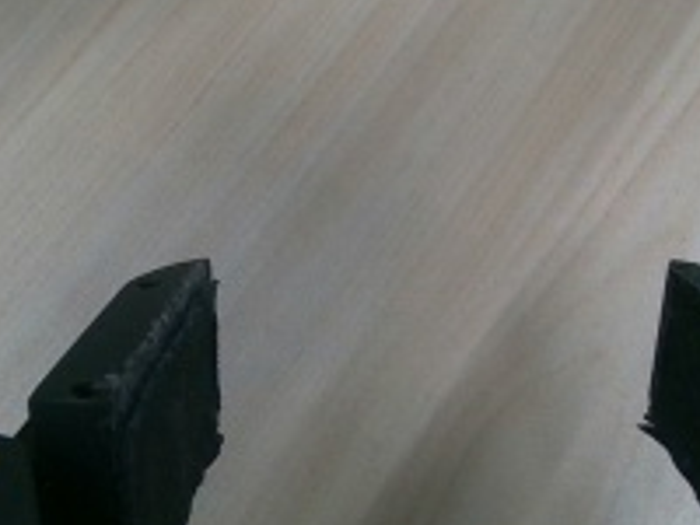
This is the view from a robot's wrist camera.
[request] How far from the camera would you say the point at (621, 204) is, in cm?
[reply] 14.5 cm.
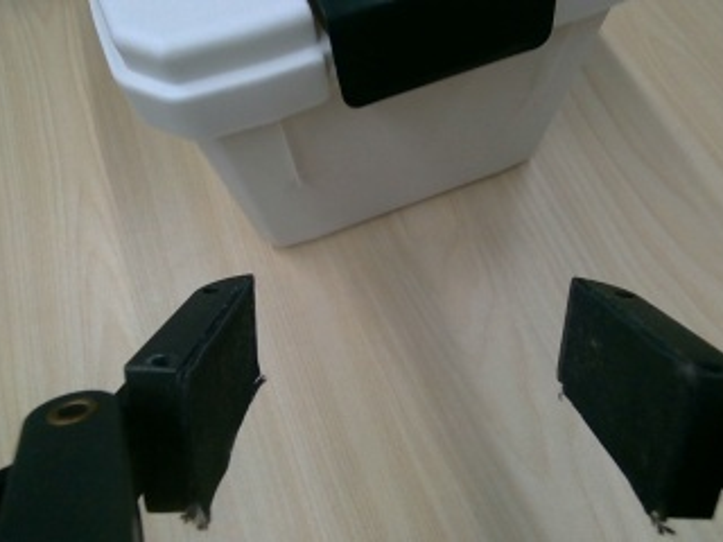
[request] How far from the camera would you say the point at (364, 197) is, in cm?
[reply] 23.6 cm.
